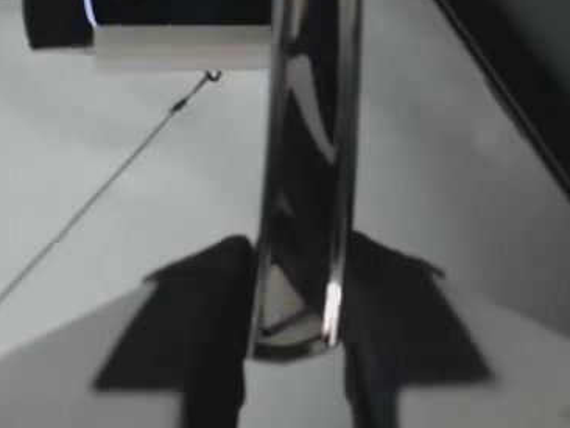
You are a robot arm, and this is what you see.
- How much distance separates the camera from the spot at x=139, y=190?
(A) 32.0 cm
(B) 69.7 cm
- B
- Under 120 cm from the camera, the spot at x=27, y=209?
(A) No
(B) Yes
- B
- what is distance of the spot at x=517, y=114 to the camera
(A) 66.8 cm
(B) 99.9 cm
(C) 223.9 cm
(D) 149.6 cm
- A
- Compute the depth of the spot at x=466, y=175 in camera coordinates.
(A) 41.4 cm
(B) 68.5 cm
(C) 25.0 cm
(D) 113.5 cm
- B
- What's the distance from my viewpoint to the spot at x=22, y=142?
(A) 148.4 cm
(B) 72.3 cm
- B
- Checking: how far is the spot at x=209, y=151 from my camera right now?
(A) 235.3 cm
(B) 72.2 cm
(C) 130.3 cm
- B
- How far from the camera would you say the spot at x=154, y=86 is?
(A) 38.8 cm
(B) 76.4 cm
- B
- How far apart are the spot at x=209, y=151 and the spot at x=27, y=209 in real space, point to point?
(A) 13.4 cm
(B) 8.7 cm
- A
